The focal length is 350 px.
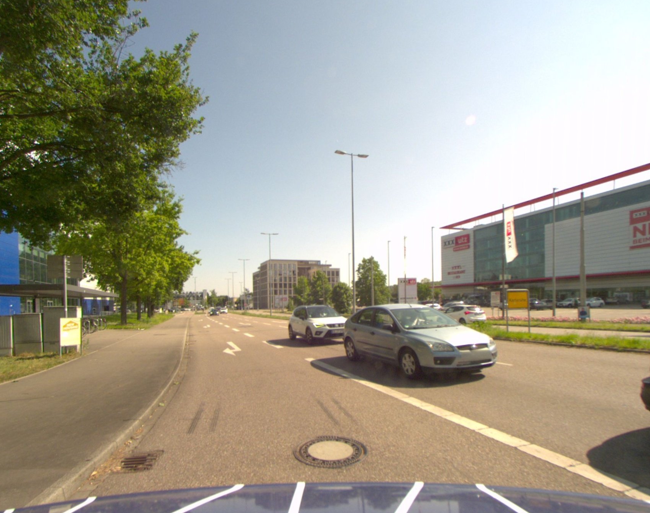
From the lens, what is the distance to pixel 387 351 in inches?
292

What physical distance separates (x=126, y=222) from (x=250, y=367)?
5.16 metres

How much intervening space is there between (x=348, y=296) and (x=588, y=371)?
64.0 meters

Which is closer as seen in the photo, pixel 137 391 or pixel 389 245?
pixel 137 391

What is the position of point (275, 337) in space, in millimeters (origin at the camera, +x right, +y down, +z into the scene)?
(-2668, 4311, 18025)

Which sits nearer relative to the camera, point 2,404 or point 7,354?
point 2,404

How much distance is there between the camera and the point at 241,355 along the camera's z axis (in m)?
11.7

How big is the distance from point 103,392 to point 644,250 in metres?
98.5

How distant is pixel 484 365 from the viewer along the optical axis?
6295mm

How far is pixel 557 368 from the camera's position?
808cm

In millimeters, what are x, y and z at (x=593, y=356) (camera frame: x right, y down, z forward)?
(7070, 2698, 9443)

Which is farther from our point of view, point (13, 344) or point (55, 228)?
point (13, 344)

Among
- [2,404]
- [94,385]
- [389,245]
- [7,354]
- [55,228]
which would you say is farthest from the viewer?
[389,245]

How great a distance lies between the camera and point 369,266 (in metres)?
61.7

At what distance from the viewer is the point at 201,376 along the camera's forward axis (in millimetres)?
8355

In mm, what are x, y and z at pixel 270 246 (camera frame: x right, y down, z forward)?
(-8028, -1346, 50894)

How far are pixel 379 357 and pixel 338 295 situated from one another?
6508 cm

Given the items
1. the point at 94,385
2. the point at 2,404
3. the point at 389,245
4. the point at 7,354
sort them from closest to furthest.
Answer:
the point at 2,404
the point at 94,385
the point at 7,354
the point at 389,245

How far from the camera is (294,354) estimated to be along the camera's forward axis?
1143 centimetres

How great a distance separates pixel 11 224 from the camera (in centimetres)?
847

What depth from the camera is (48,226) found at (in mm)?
9264

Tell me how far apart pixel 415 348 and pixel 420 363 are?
31 centimetres

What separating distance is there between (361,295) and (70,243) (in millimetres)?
43806
